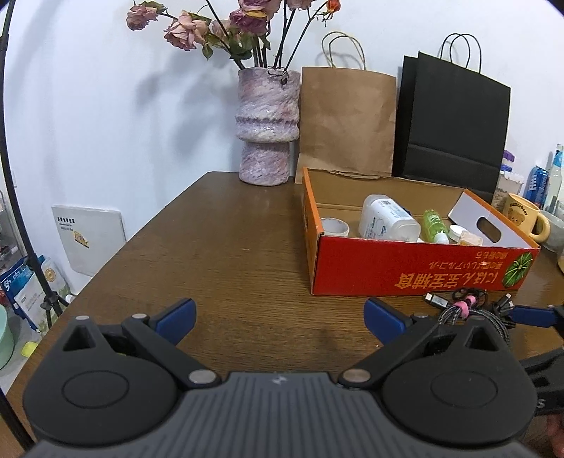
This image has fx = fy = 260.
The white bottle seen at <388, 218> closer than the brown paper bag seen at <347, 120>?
yes
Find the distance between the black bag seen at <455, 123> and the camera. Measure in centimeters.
41.5 centimeters
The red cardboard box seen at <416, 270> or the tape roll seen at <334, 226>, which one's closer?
the red cardboard box
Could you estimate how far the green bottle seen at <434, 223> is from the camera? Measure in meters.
0.367 meters
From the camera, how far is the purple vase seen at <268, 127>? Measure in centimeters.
46.3 centimeters
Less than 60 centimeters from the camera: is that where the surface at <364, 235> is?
yes
